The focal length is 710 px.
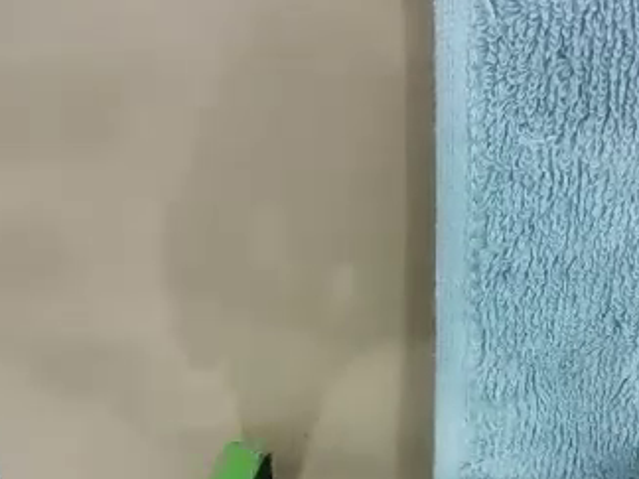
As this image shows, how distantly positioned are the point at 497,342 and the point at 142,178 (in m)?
0.07

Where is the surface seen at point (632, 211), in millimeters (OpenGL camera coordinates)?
(55, 5, -118)

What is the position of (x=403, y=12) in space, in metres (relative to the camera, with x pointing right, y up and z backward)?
(0.013, 0.037, -0.113)

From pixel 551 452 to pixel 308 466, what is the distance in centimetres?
5.2

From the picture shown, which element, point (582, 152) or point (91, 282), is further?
point (91, 282)

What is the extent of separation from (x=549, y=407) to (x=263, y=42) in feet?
0.29

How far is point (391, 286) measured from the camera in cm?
13.0

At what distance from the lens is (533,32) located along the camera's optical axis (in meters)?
0.11

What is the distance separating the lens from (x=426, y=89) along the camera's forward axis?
117 millimetres

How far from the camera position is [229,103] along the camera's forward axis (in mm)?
122

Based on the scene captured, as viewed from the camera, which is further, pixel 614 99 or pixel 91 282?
pixel 91 282

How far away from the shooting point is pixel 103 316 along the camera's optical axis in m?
0.14

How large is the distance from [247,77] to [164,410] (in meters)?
0.07

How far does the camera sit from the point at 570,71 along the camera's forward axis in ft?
0.36

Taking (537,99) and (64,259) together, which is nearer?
(537,99)

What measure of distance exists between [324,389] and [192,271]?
3.5 centimetres

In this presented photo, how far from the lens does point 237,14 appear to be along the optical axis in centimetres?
11.7

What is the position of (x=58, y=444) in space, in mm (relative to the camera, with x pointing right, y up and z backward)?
(-63, -47, -158)

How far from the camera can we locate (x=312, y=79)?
0.390 feet

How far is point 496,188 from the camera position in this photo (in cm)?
12.0

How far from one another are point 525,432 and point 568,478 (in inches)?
0.65
